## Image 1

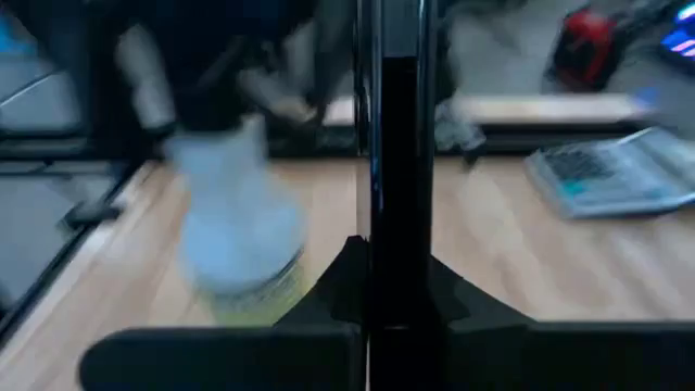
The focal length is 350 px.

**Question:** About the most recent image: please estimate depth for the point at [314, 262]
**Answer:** about 0.328 m

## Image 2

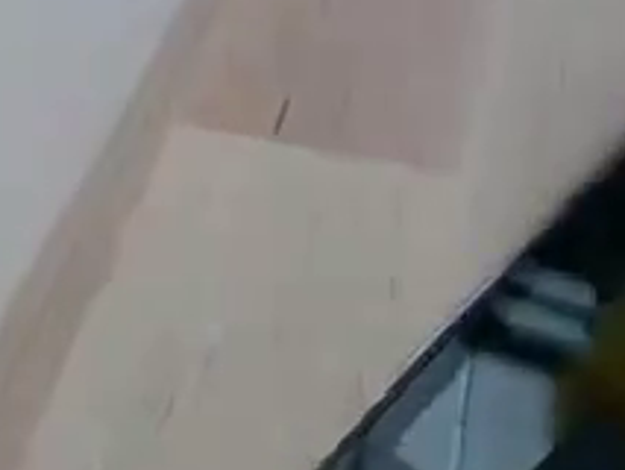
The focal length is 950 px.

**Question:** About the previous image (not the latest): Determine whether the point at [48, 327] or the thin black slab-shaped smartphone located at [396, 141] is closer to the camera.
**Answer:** the thin black slab-shaped smartphone located at [396, 141]

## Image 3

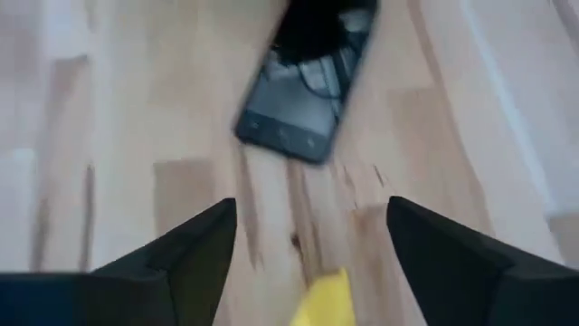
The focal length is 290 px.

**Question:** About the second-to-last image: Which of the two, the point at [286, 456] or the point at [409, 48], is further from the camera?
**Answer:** the point at [409, 48]

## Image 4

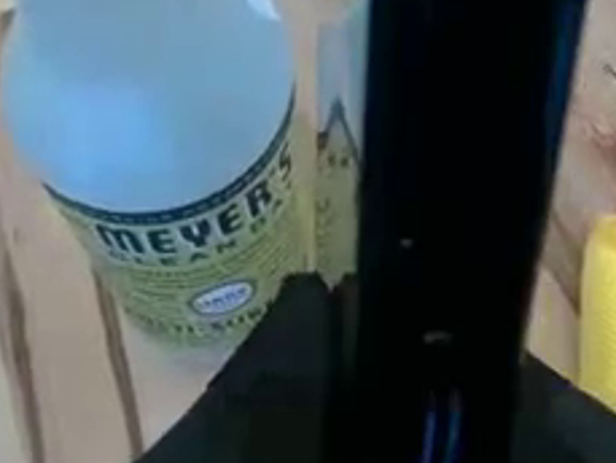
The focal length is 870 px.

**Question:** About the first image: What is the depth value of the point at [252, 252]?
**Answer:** about 0.179 m

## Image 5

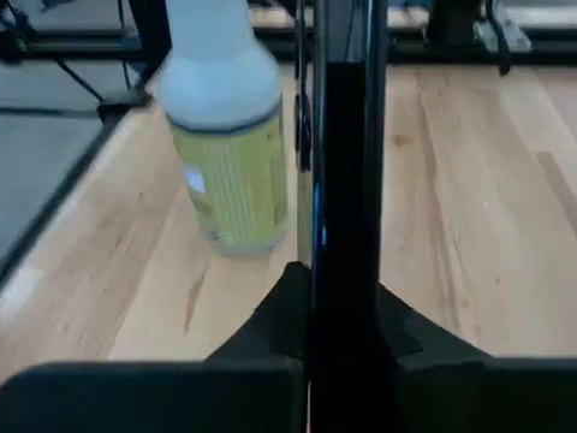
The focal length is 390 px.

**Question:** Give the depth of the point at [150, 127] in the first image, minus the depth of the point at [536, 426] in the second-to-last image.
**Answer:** 0.386 m

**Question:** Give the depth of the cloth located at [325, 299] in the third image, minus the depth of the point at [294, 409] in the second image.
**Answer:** 0.057 m

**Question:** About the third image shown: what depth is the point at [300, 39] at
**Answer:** about 0.227 m

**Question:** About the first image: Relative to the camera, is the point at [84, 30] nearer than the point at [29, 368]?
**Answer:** yes

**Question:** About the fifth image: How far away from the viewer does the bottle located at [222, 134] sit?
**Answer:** about 0.202 m

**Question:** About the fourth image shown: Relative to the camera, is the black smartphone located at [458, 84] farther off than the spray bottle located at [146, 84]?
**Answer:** no

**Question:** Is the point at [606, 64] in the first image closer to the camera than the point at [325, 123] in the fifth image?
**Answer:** no

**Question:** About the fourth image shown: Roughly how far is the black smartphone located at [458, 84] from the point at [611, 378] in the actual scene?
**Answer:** about 0.222 m

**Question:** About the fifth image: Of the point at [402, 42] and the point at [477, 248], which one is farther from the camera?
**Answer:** the point at [402, 42]

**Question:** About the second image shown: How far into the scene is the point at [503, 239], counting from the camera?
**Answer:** about 0.122 m

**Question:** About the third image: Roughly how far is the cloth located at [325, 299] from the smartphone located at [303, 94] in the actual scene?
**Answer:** about 0.138 m

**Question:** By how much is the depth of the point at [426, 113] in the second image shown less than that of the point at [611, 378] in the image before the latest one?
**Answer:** 0.122 m

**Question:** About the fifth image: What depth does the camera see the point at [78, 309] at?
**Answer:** about 0.256 m

